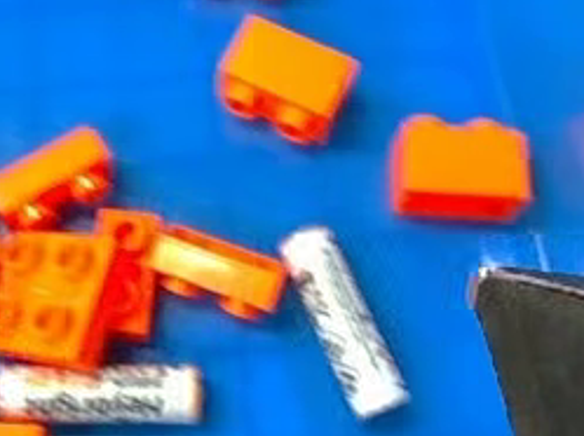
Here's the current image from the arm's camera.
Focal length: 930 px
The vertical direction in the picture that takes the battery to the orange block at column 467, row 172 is up.
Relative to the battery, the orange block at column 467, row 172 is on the right in the image.
